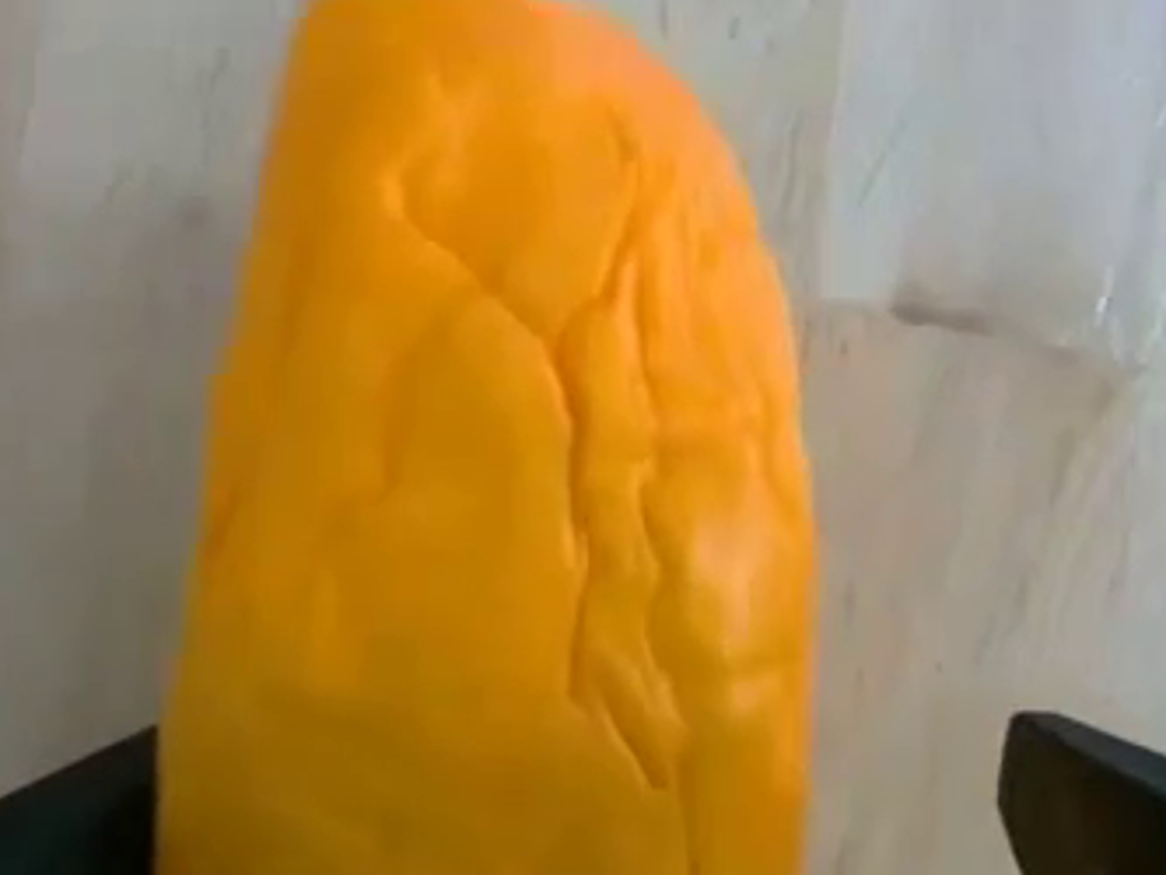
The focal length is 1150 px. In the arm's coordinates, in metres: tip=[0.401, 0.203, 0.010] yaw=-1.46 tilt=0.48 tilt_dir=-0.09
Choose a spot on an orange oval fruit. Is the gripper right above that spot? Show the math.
Orange oval fruit: at (502, 593)
Where the gripper would land: (636, 776)
Gap right in the picture ≈ -0.016 m
Gap up in the picture ≈ 0.014 m
Picture right, in the arm's axes = (cos(yaw), sin(yaw)) = (cos(-1.46), sin(-1.46)) = (0.111, -0.994)
Picture up, in the arm's axes = (-sin(yaw), cos(yaw)) = (0.994, 0.111)
Move = gap right * picture right + gap up * picture up = -0.016 * (0.111, -0.994) + 0.014 * (0.994, 0.111) = (0.012, 0.017) m
Goal = tip + move = (0.401, 0.203) + (0.012, 0.017) = (0.413, 0.220) m
Length of the move = sqrt(0.012^2 + 0.017^2) = 0.021 m
Lined up (within 0.02 m)? 0.021 >= 0.02, so no
